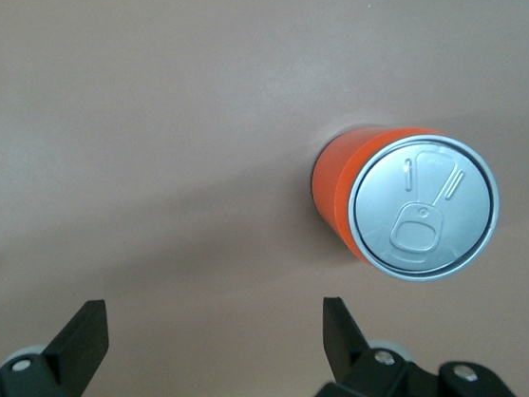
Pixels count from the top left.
* **depth at the can @ (406, 195):** 0.403 m
* **true width of the can @ (406, 195):** 0.163 m
* **the can @ (406, 195) longest dimension:** 0.238 m
